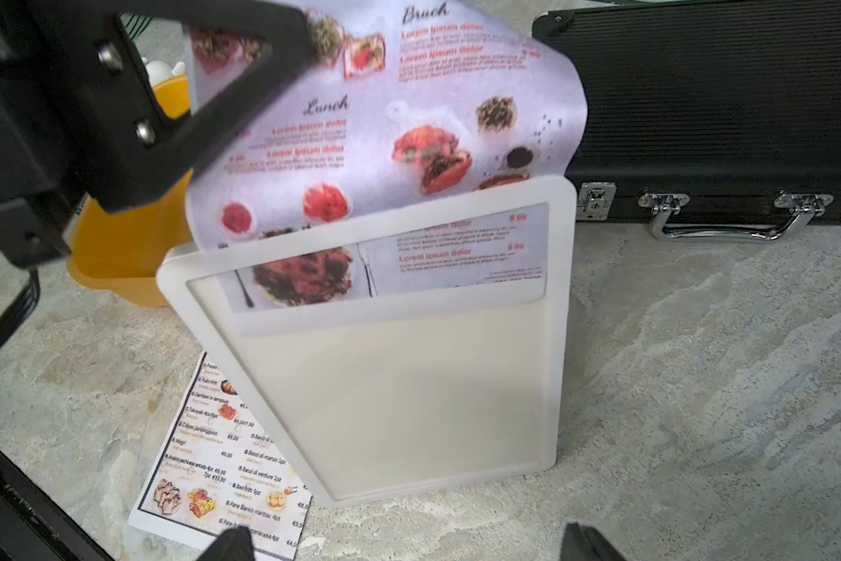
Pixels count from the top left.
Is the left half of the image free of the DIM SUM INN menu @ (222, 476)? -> no
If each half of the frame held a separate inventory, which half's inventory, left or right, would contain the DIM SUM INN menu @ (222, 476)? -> left
